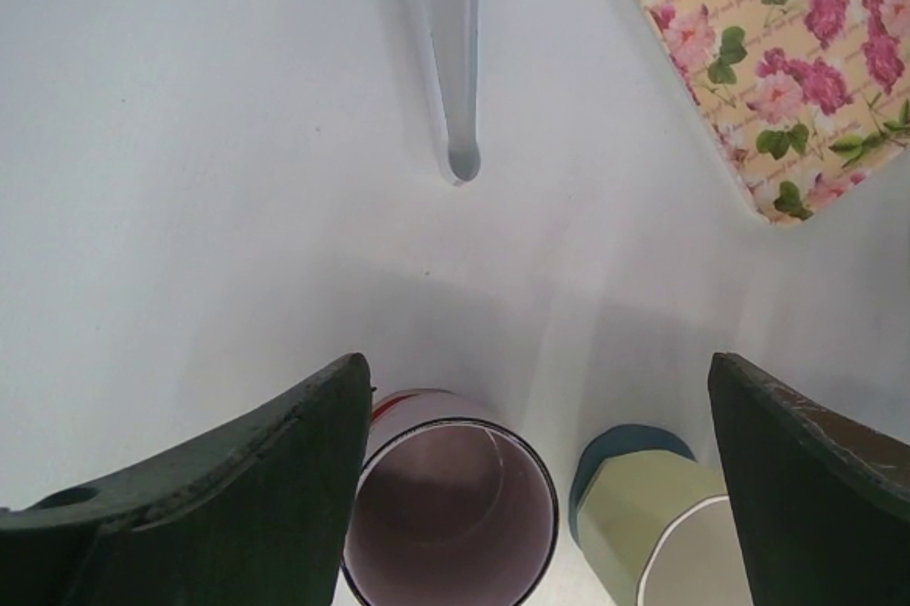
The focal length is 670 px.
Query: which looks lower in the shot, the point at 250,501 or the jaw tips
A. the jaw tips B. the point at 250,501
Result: B
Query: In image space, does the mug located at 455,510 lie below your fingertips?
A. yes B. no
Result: A
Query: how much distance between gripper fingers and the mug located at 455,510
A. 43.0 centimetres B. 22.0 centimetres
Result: B
